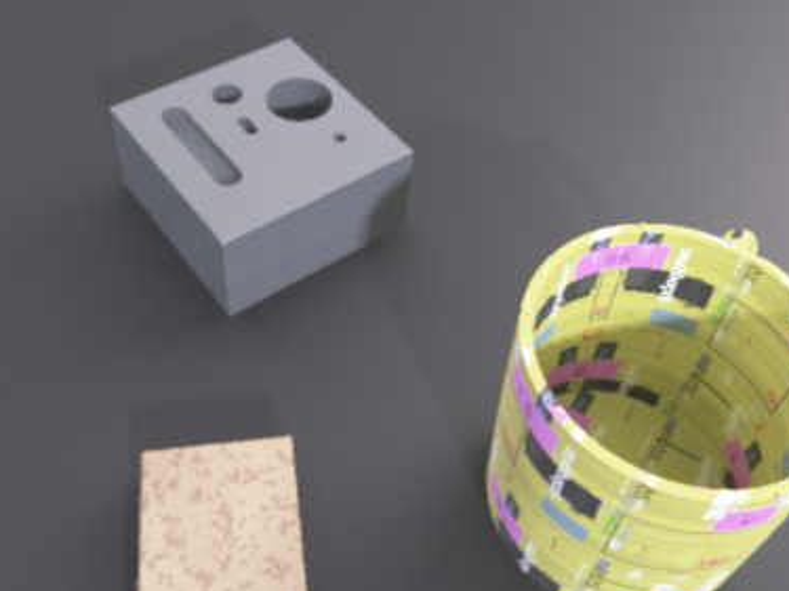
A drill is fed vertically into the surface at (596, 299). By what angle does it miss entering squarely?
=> about 88 deg
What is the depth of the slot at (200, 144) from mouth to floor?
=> about 0.005 metres
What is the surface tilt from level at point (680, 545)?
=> about 88 deg
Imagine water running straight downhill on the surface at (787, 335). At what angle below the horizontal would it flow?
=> about 89 deg
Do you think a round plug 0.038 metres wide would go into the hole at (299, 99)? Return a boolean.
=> false
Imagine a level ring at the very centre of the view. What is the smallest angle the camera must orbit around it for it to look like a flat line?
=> about 52 deg
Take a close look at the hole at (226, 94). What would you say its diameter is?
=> about 0.012 metres
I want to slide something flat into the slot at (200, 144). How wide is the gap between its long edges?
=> about 0.010 metres
